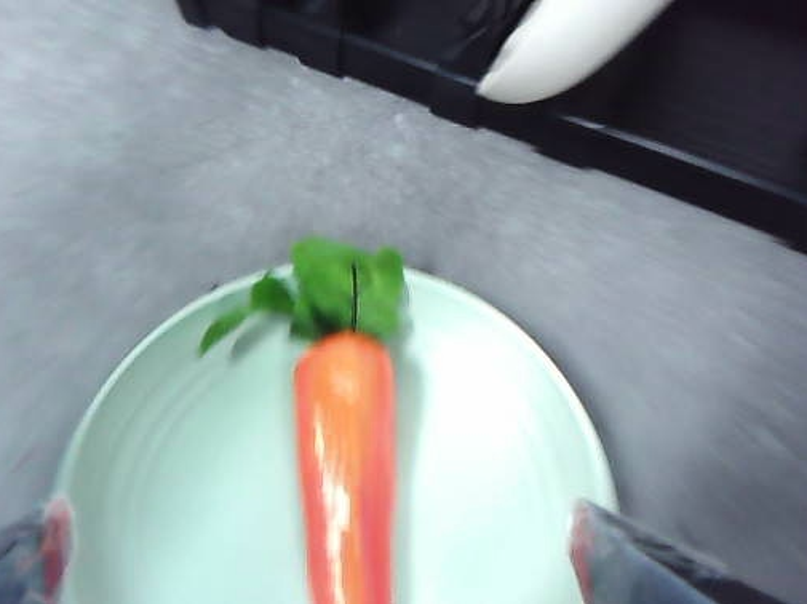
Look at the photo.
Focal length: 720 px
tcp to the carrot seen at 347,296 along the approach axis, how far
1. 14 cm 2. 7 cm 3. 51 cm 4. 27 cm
1. 14 cm

